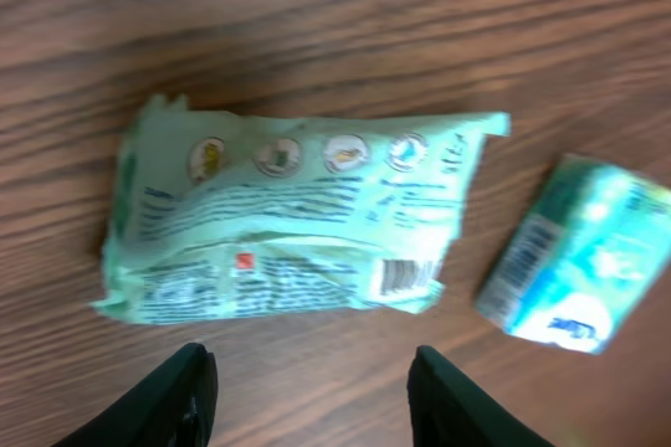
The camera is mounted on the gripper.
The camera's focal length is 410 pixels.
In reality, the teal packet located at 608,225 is 2 in wide.
